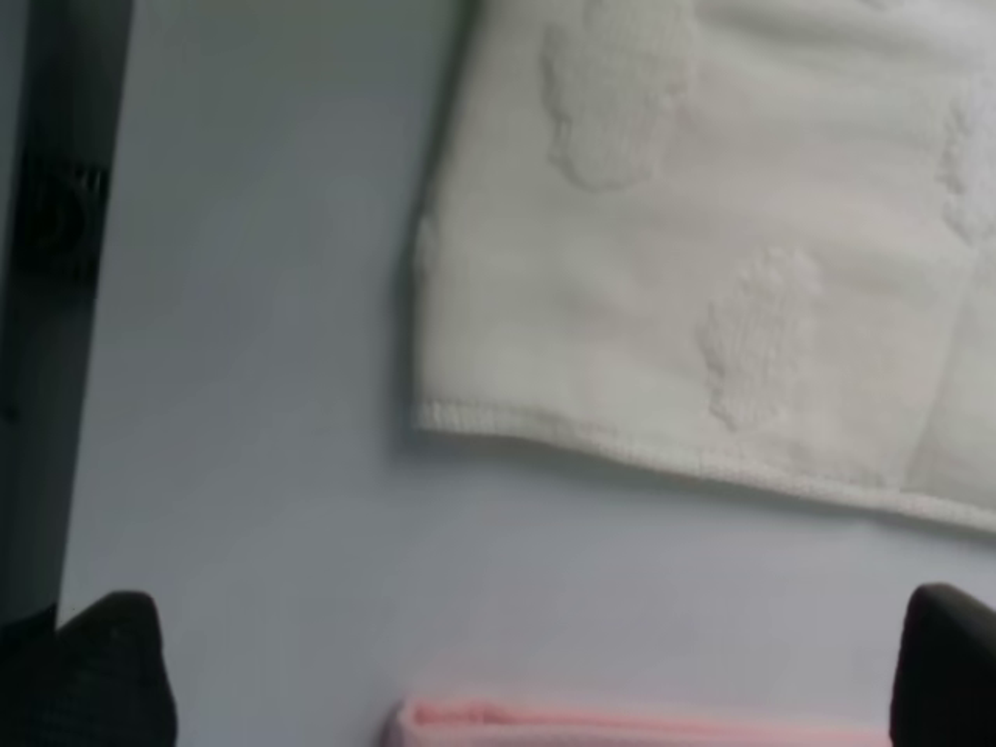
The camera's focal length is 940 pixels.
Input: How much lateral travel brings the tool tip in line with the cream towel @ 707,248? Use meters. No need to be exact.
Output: 0.04 m to the right
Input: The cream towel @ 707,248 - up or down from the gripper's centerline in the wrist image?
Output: Up
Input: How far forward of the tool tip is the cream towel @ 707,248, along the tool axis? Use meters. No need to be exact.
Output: ~0.09 m
